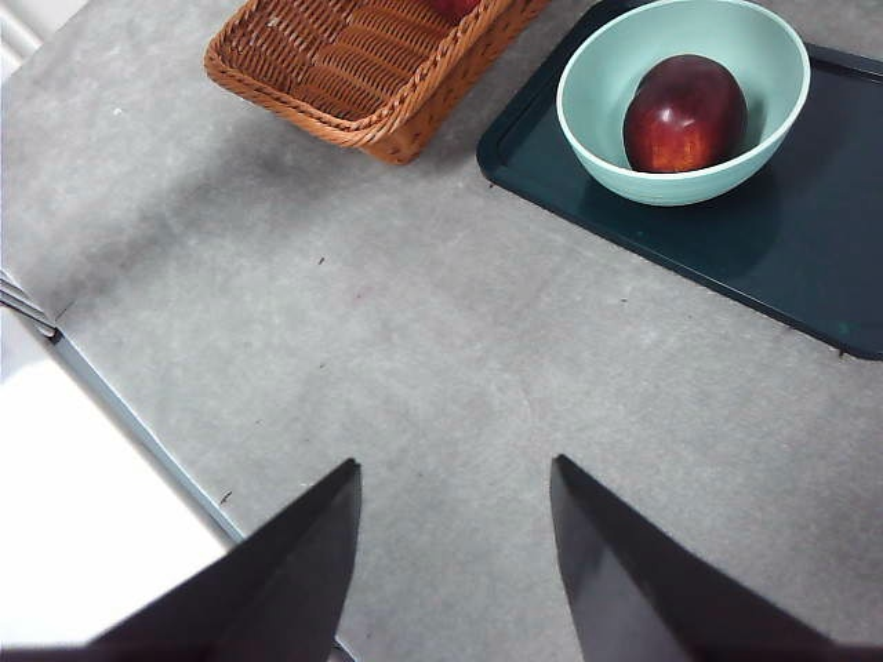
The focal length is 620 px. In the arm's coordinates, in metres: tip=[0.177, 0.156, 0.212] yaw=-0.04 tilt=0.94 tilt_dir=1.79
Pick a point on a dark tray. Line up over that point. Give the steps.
Dark tray: at (789, 244)
Going straight down, the gripper lands at: (594, 599)
Offset right in the picture ≈ 0.118 m
Offset up in the picture ≈ 0.163 m
Picture right, in the arm's axes = (cos(yaw), sin(yaw)) = (cos(-0.04), sin(-0.04)) = (0.999, -0.040)
Picture up, in the arm's axes = (-sin(yaw), cos(yaw)) = (0.040, 0.999)
Move = offset right × picture right + offset up × picture up = 0.118 × (0.999, -0.040) + 0.163 × (0.040, 0.999) = (0.124, 0.158) m
Goal = tip + move = (0.177, 0.156) + (0.124, 0.158) = (0.301, 0.314) m
Length of the move = √(0.124² + 0.158²) = 0.201 m
Already lined up (within 0.02 m)? 0.201 ≥ 0.02, so no
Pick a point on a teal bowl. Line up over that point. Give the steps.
Teal bowl: at (737, 33)
Going straight down, the gripper lands at: (594, 599)
Offset right in the picture ≈ 0.112 m
Offset up in the picture ≈ 0.265 m
Picture right, in the arm's axes = (cos(yaw), sin(yaw)) = (cos(-0.04), sin(-0.04)) = (0.999, -0.040)
Picture up, in the arm's axes = (-sin(yaw), cos(yaw)) = (0.040, 0.999)
Move = offset right × picture right + offset up × picture up = 0.112 × (0.999, -0.040) + 0.265 × (0.040, 0.999) = (0.122, 0.260) m
Goal = tip + move = (0.177, 0.156) + (0.122, 0.260) = (0.299, 0.416) m
Length of the move = √(0.122² + 0.260²) = 0.287 m
Already lined up (within 0.02 m)? 0.287 ≥ 0.02, so no
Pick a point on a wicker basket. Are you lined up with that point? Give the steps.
Wicker basket: at (366, 75)
Going straight down, the gripper lands at: (594, 599)
Offset right in the picture ≈ -0.125 m
Offset up in the picture ≈ 0.360 m
Picture right, in the arm's axes = (cos(yaw), sin(yaw)) = (cos(-0.04), sin(-0.04)) = (0.999, -0.040)
Picture up, in the arm's axes = (-sin(yaw), cos(yaw)) = (0.040, 0.999)
Move = offset right × picture right + offset up × picture up = -0.125 × (0.999, -0.040) + 0.360 × (0.040, 0.999) = (-0.110, 0.365) m
Goal = tip + move = (0.177, 0.156) + (-0.110, 0.365) = (0.067, 0.521) m
Length of the move = √((-0.110)² + 0.365²) = 0.381 m
Lined up (within 0.02 m)? 0.381 ≥ 0.02, so no
